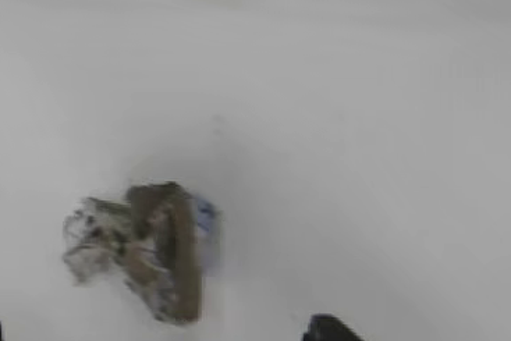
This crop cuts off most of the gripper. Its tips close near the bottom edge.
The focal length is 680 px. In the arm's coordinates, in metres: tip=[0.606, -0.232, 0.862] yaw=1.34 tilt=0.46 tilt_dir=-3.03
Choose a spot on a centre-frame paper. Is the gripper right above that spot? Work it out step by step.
Centre-frame paper: pixel (151, 247)
Spot straight below the gripper: (179, 295)
Offset right in the image: about -0.007 m
Offset up in the image: about 0.013 m
Image right, in the arm's axes = (cos(yaw), sin(yaw)) = (cos(1.34), sin(1.34)) = (0.229, 0.973)
Image up, in the arm's axes = (-sin(yaw), cos(yaw)) = (-0.973, 0.229)
Move = offset right * image right + offset up * image up = -0.007 * (0.229, 0.973) + 0.013 * (-0.973, 0.229) = (-0.014, -0.004) m
Target = tip + move = (0.606, -0.232) + (-0.014, -0.004) = (0.592, -0.236) m
Distance to move = sqrt((-0.014)^2 + (-0.004)^2) = 0.015 m
Lined up (within 0.02 m)? 0.015 < 0.02, so yes
